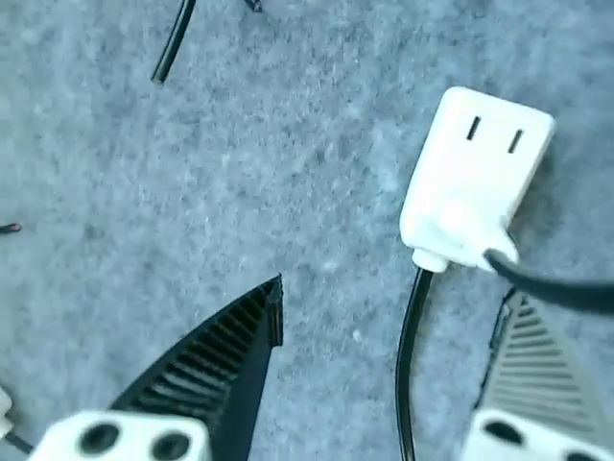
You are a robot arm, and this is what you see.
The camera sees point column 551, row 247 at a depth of 14.6 cm.
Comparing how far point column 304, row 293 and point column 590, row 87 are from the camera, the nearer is point column 590, row 87.
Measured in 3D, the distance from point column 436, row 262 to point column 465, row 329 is 3.5 cm.
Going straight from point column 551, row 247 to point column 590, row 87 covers 5.1 cm.
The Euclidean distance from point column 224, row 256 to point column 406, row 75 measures 9.4 cm.
